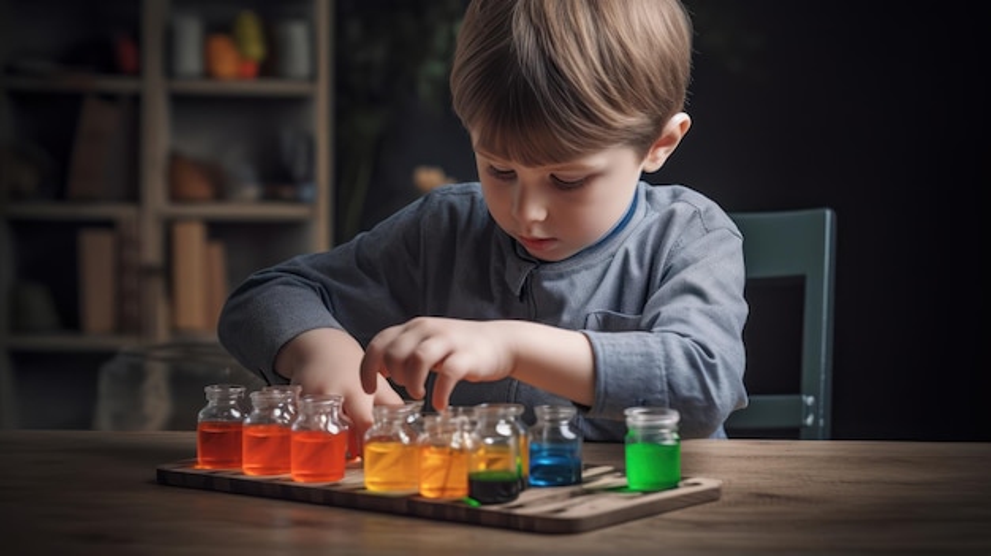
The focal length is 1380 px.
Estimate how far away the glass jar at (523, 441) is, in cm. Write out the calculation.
Endpoints: (479, 405), (527, 485)
Real size ≈ 7.9 cm
Size in the image = √((527 − 479)² + (485 − 405)²) = 93 px
Depth = focal length × real size ÷ size in the image = 1380 × 7.9 ÷ 93 = 117.2 cm
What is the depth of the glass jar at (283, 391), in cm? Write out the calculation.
Endpoints: (260, 389), (301, 389)
Real size ≈ 3.8 cm
Size in the image = 301 − 260 = 41 px
Depth = focal length × real size ÷ size in the image = 1380 × 3.8 ÷ 41 = 127.9 cm
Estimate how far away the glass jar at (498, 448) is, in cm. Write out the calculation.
Endpoints: (495, 404), (495, 504)
Real size ≈ 8.2 cm
Size in the image = 504 − 404 = 100 px
Depth = focal length × real size ÷ size in the image = 1380 × 8.2 ÷ 100 = 113.2 cm
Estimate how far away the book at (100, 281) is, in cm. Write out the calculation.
Endpoints: (97, 228), (98, 334)
Real size ≈ 33.7 cm
Size in the image = √((98 − 97)² + (334 − 228)²) = 106 px
Depth = focal length × real size ÷ size in the image = 1380 × 33.7 ÷ 106 = 438.7 cm
